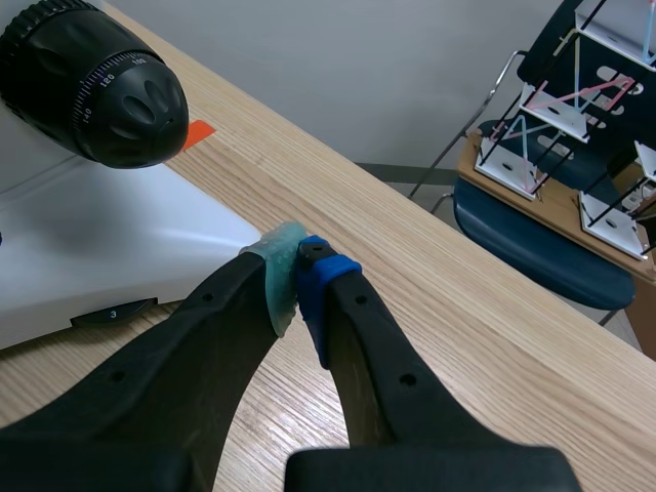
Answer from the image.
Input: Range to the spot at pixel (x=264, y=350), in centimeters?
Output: about 11.5 centimeters
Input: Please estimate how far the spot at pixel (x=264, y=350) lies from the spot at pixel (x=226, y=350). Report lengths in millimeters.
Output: about 26 millimeters
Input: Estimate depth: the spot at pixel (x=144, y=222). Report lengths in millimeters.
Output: about 214 millimeters
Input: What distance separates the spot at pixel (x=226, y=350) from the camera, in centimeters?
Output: about 9.0 centimeters
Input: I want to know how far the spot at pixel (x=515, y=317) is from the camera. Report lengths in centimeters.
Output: about 33.3 centimeters
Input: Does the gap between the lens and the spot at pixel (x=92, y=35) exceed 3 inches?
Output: yes
